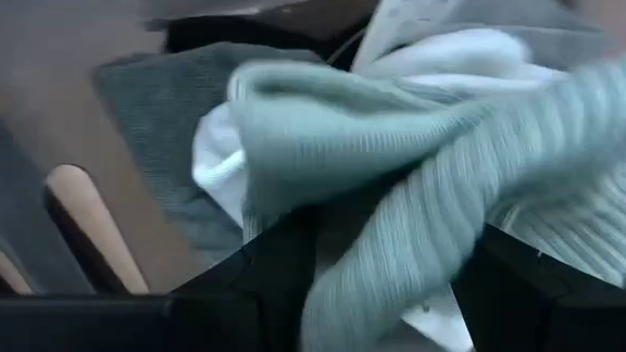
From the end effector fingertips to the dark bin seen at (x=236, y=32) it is 10.0 centimetres.
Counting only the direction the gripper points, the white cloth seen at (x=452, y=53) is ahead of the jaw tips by 3.2 centimetres.
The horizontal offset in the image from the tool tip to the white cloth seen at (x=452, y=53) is 2.7 centimetres right.
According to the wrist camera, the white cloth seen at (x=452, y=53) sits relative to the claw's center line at 4.8 centimetres up.
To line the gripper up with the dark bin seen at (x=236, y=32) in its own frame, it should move 5.7 centimetres left and 5.5 centimetres up.
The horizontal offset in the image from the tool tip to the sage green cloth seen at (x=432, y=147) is 1.2 centimetres right.
